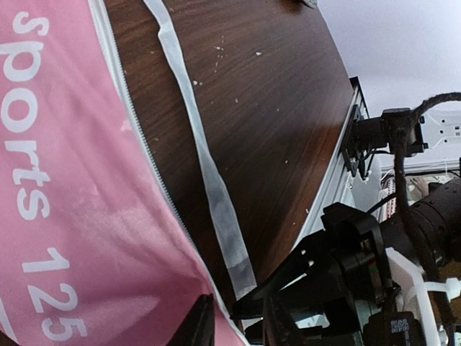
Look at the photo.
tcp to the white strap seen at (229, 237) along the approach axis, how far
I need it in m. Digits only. 0.082
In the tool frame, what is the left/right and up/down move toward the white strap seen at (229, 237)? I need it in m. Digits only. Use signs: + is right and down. (-0.008, 0.026)
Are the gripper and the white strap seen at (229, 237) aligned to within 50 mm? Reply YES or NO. YES
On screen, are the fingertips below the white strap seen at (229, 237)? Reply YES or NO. YES
